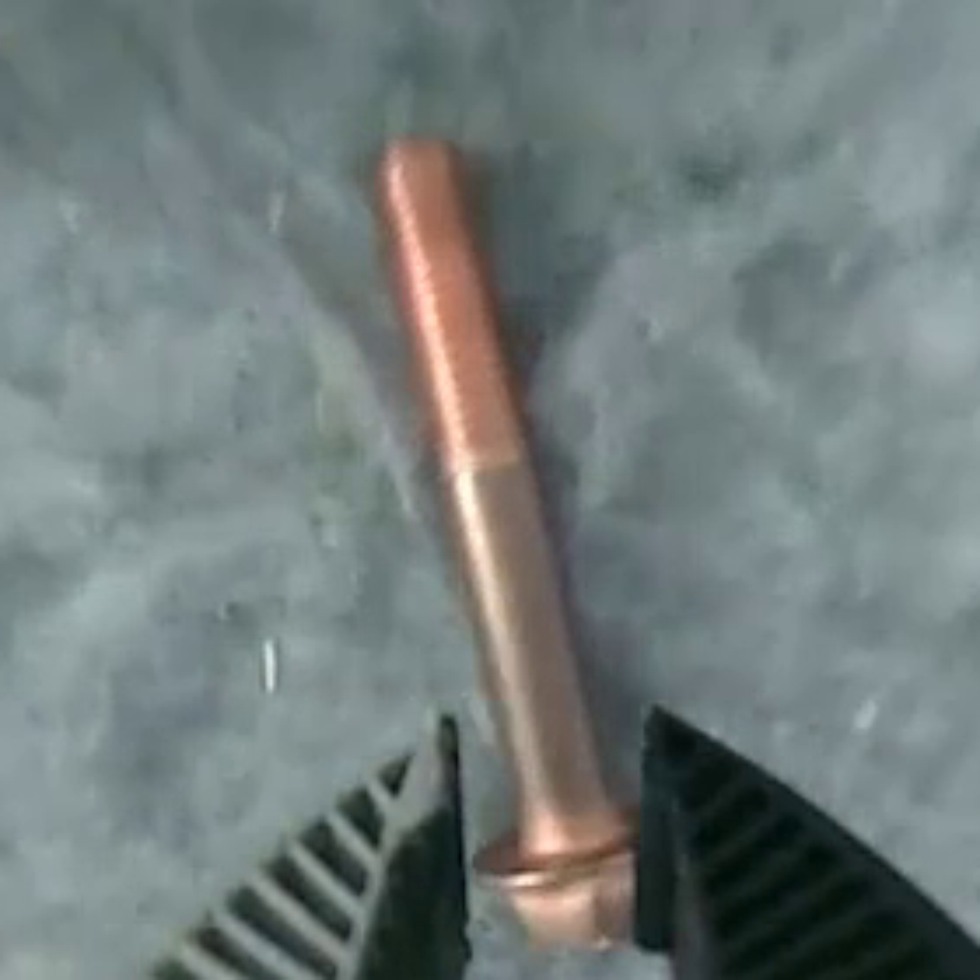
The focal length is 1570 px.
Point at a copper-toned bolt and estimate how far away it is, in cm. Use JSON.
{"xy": [565, 859], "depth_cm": 14.5}
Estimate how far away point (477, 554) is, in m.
0.147
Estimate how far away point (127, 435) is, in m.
0.147
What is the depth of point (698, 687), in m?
0.153
